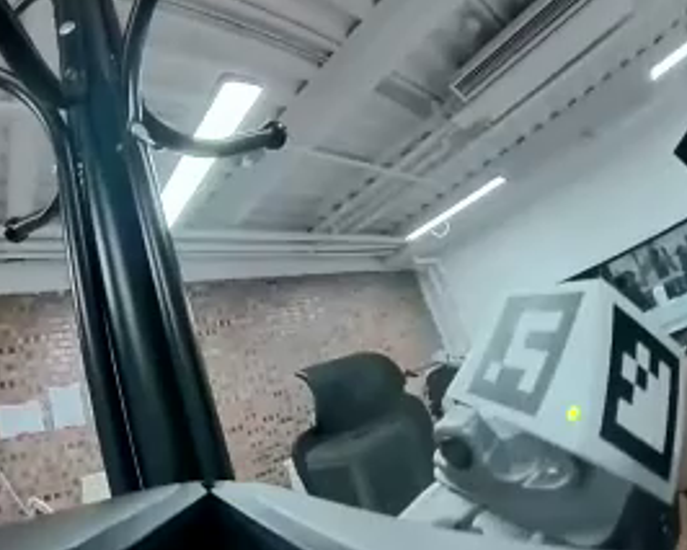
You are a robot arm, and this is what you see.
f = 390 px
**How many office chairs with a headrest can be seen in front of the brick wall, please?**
One chair.

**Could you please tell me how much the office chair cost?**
I'm sorry, but the photo can't show what the chair cost.

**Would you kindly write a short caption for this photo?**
A tilted view of an office with a brick wall, ceiling lights and a dark pole in the foreground.

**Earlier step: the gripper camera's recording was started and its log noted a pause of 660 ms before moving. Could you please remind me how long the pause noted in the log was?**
660 ms.

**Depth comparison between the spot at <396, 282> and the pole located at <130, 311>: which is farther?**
The spot at <396, 282>.

